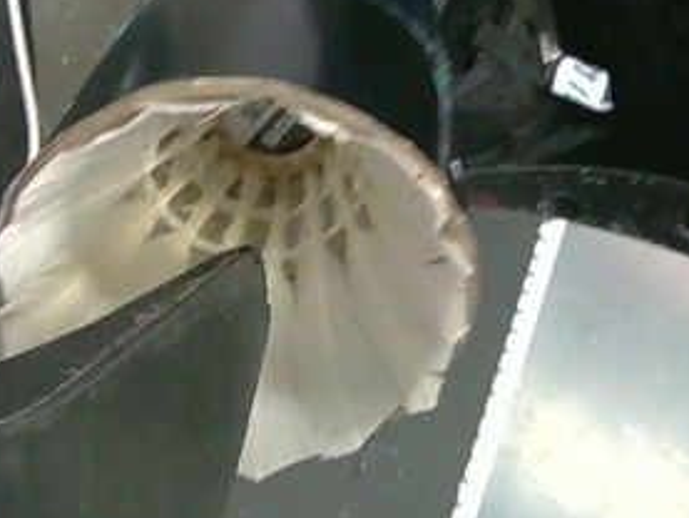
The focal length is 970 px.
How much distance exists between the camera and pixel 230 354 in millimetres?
139

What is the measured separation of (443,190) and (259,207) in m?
0.04

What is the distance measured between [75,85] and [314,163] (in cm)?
26.9

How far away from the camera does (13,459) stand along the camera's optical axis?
0.09 meters

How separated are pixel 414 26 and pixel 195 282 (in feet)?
0.23

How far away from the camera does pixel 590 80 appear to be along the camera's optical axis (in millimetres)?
247

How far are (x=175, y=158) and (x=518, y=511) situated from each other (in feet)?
1.21

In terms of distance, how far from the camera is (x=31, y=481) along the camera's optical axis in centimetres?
9.1

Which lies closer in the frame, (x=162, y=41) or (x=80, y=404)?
(x=80, y=404)

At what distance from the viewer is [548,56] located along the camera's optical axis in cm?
25.0

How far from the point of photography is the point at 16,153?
375 mm

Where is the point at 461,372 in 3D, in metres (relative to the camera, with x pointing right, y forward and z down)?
(0.057, 0.474, 0.054)

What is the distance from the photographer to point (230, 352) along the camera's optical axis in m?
0.14

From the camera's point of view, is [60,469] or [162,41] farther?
[162,41]

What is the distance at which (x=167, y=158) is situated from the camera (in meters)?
0.15

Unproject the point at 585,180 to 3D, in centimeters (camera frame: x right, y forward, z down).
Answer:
(5.3, 20.9, -1.7)

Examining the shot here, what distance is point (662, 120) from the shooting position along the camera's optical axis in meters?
0.21

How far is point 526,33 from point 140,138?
14.6 centimetres

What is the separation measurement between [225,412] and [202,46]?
0.05 m

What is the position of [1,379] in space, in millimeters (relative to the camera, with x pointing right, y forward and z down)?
(-32, 103, 11)
